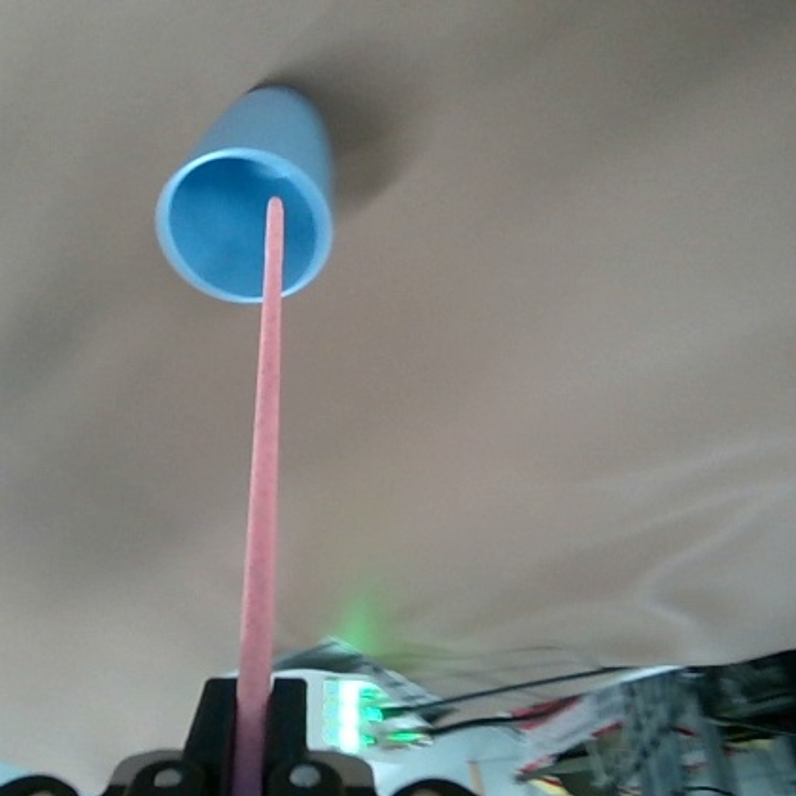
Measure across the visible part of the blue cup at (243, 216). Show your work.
True size ≈ 10.5 cm
Opposite edges: (243, 97), (243, 301)
Size in the image = 301 - 97 = 204 px
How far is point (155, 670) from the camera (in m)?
0.917
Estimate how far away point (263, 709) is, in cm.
14.3
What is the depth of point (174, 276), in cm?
48.4
